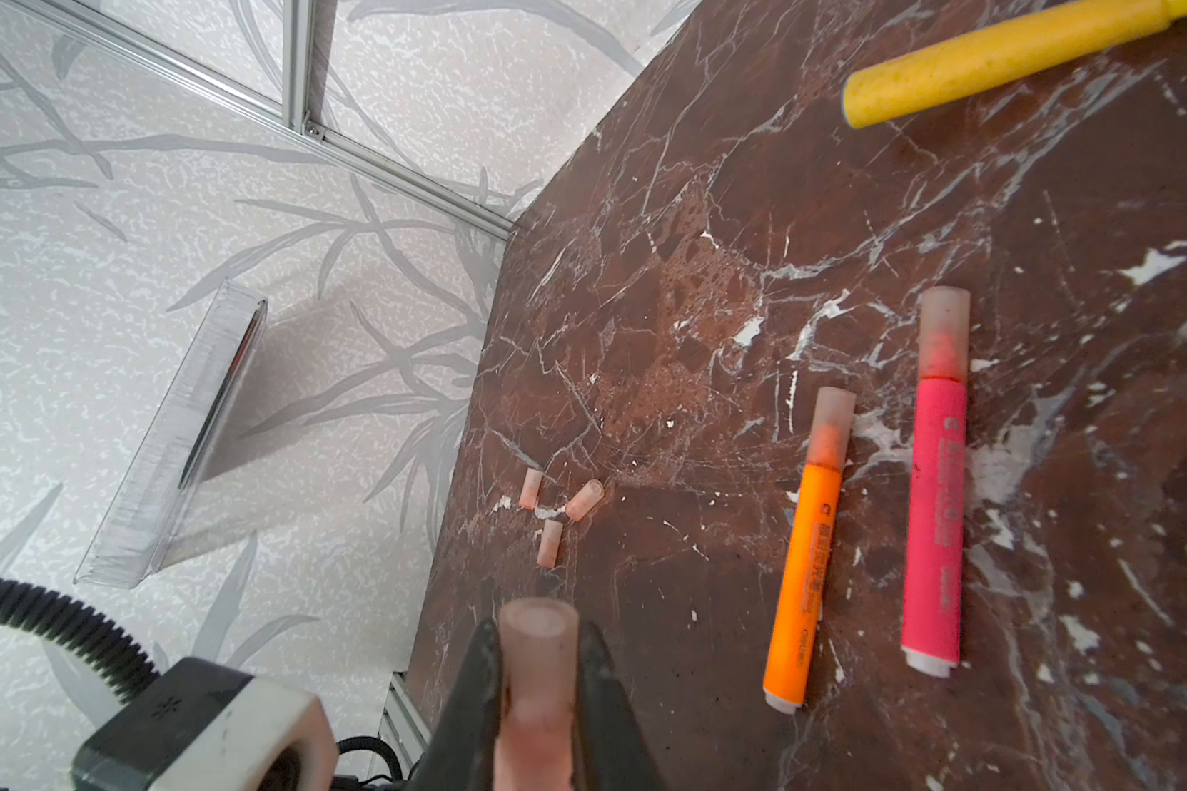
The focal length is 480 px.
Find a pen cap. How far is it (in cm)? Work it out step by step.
Position in the image: (944, 314)
Opposite edges: (943, 377), (945, 287)
Size in the image = √((945 − 943)² + (377 − 287)²) = 90 px
Actual size ≈ 3.5 cm
Distance = focal length × actual size ÷ size in the image = 480 × 3.5 ÷ 90 = 18.7 cm
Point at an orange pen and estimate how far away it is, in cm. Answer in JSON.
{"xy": [811, 536], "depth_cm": 21.4}
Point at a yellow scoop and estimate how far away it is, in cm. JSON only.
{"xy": [987, 58], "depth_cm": 19.7}
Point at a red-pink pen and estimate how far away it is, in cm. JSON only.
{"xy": [930, 640], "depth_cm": 16.5}
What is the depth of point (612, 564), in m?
0.346
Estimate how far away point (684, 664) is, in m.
0.267
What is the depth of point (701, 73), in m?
0.441
